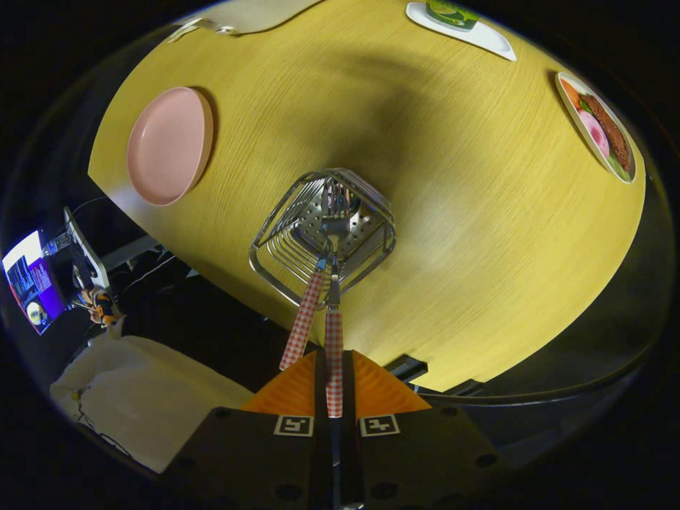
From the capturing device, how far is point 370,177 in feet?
0.722

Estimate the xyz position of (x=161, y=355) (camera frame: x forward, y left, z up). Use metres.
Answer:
(0.231, 0.260, -0.163)

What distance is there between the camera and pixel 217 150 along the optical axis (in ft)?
0.767

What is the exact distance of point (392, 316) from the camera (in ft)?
0.932

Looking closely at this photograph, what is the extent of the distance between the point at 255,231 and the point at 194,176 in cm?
11.5

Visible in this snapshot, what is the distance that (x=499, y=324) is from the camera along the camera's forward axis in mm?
262

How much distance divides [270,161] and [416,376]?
403mm

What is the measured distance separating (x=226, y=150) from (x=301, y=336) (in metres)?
0.255

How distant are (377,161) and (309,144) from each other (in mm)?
74

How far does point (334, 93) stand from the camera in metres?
0.184

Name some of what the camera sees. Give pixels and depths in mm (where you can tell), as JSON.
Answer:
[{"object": "wire cutlery holder", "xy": [317, 234]}, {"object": "yellow wooden table", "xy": [480, 212], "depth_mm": 209}, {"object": "pink plate", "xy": [169, 146], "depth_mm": 232}]

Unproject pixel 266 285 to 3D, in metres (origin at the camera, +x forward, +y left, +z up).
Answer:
(0.307, 0.101, -0.048)

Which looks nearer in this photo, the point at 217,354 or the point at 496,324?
the point at 496,324

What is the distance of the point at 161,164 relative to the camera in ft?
0.811

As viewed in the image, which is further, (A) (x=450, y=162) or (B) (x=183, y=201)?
(B) (x=183, y=201)

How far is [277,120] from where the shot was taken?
0.685ft

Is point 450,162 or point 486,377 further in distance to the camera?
point 486,377

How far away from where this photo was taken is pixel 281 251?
27.4 cm
